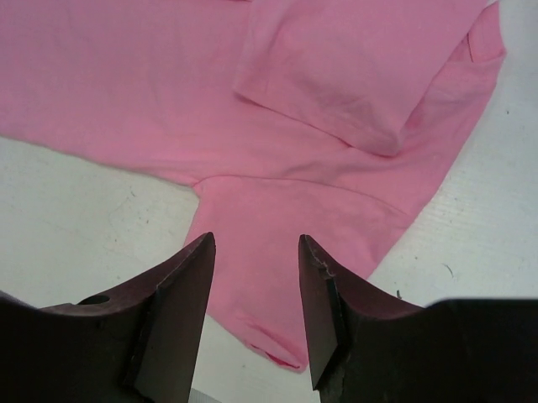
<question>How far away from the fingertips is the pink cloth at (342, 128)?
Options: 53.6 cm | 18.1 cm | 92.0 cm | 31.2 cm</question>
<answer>18.1 cm</answer>
